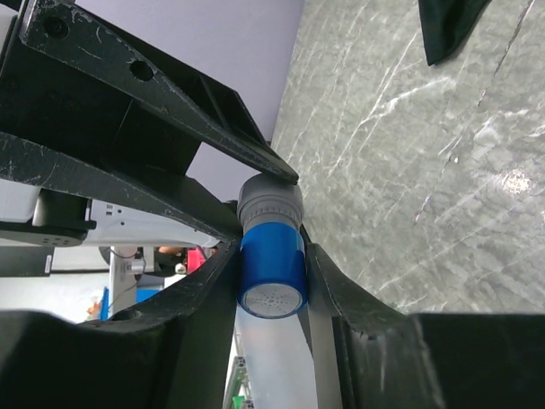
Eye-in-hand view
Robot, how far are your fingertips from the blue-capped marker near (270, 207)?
1.8 cm

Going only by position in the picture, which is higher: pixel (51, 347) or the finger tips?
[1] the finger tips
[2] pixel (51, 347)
[1]

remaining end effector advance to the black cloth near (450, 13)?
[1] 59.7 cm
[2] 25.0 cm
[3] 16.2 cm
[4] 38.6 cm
[2]

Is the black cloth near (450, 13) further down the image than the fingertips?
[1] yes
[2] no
[2]

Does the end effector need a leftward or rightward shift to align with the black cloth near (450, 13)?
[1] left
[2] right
[2]

